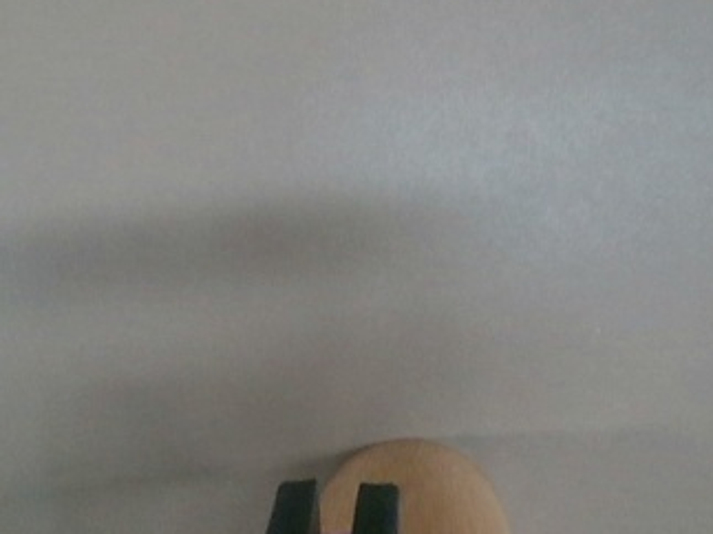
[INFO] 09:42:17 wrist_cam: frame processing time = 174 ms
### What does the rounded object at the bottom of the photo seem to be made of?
Probably wood

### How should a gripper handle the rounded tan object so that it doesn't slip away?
Grip it gently around its sides

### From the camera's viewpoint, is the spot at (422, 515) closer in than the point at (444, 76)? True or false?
true

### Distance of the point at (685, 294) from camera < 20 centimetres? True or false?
false

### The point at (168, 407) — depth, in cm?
36 centimetres

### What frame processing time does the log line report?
The log line reports a frame processing time of 174 ms.

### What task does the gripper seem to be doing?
Reaching for or grasping a rounded object

